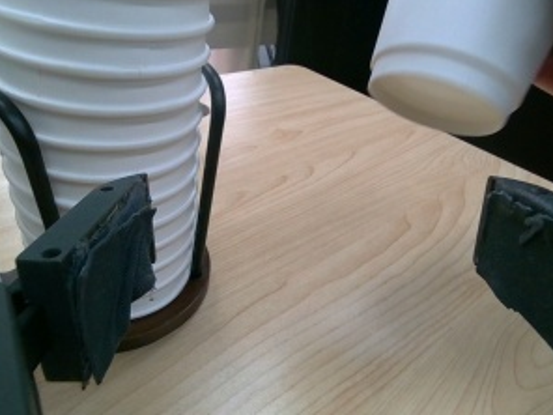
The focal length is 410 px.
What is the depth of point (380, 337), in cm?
23.3
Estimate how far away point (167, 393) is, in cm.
19.0
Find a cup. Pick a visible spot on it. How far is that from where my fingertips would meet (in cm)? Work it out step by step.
Where the fingertips would meet: pixel (311, 213), depth ≈ 11.2 cm
Cup: pixel (473, 19), depth ≈ 14.6 cm
Ahead = object depth - fingertip depth = 14.6 - 11.2 = 3.4 cm
Right of the fingertips ≈ 6.2 cm
Down from the fingertips ≈ -6.9 cm
Total distance = sqrt(ahead^2 + right^2 + down^2) = sqrt(3.4^2 + 6.2^2 + (-6.9)^2) = 9.9 cm
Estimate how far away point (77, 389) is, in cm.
18.6
